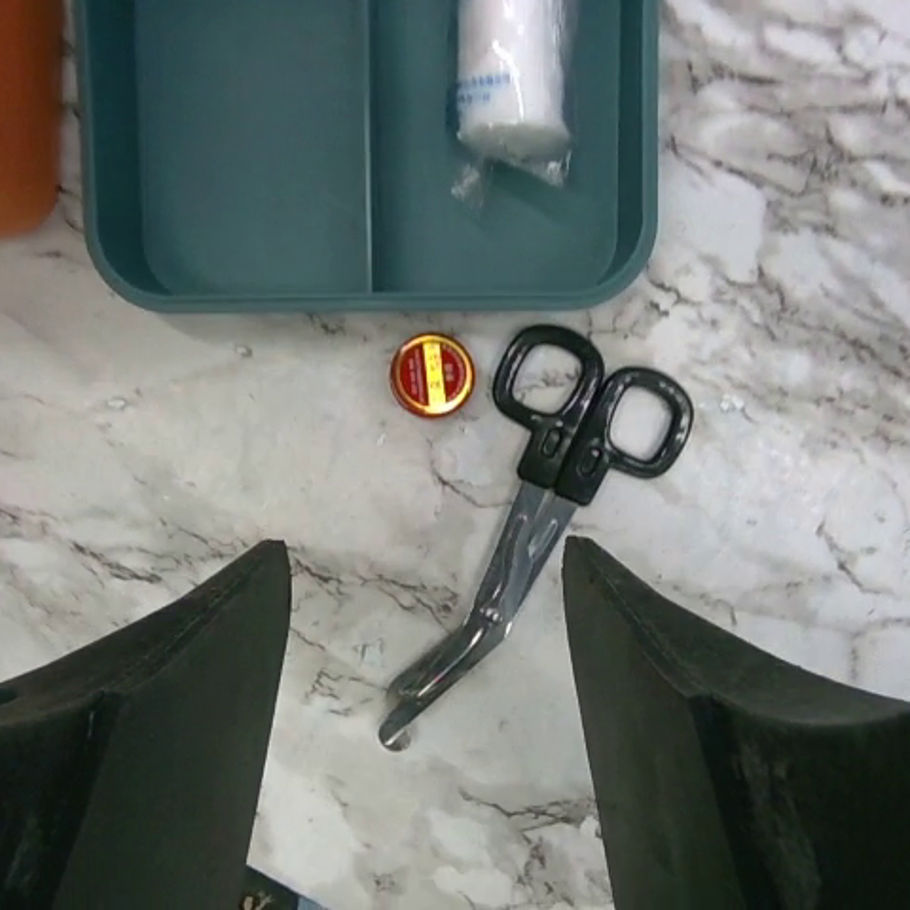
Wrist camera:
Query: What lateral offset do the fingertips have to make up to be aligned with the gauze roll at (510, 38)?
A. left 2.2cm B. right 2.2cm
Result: B
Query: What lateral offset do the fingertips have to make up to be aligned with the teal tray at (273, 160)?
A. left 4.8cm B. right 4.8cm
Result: A
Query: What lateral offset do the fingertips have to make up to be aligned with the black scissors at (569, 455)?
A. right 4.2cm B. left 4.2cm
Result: A
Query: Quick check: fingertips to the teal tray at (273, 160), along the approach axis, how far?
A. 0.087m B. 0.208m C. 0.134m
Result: C
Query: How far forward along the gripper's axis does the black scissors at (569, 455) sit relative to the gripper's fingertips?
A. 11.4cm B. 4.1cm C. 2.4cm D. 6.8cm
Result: D
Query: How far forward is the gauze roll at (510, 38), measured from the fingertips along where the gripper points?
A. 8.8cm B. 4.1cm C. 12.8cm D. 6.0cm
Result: C
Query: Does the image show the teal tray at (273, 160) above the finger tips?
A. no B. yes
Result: B
